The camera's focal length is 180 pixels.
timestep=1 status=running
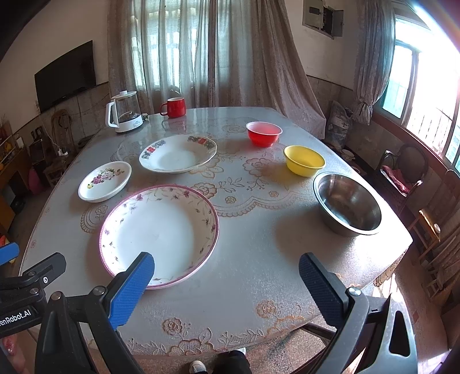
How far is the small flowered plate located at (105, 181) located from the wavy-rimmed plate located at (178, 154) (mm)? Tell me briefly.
Roughly 217 millimetres in a straight line.
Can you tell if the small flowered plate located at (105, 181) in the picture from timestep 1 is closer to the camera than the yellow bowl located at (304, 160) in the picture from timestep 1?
yes
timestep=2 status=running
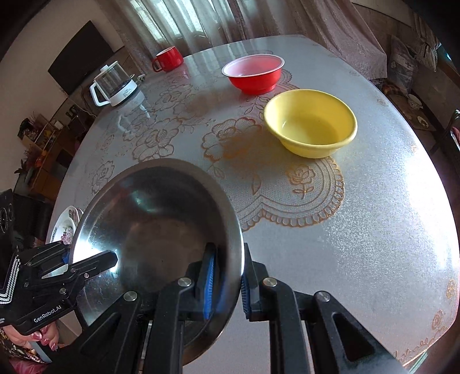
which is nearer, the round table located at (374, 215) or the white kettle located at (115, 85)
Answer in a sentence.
The round table is nearer the lens.
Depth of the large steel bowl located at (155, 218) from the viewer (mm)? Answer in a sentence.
I'd say 176 millimetres.
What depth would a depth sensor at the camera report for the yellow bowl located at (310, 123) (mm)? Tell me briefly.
Roughly 212 millimetres from the viewpoint.
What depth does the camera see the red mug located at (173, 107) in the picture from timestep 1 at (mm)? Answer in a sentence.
That's 695 millimetres.
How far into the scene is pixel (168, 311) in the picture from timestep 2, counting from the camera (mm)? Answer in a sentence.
I'd say 58 millimetres.
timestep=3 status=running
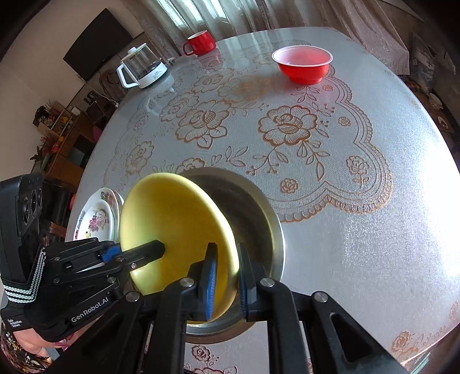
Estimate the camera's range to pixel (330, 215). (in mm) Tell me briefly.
Depth: 169 millimetres.
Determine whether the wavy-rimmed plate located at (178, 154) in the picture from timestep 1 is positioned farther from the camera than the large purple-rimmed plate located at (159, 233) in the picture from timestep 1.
yes
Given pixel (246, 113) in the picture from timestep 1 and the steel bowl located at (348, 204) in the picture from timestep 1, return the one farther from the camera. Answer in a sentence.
Pixel (246, 113) in the picture from timestep 1 is more distant.
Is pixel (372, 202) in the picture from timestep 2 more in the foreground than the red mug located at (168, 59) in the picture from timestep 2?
yes
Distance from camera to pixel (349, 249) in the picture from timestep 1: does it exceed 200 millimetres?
yes
